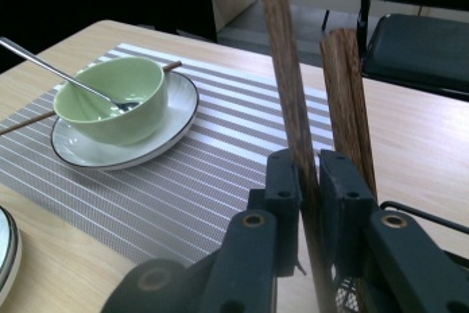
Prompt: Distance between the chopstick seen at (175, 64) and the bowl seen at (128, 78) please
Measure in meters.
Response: 0.068

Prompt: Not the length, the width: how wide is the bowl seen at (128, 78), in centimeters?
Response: 11.7

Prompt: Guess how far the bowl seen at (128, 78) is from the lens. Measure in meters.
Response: 0.381

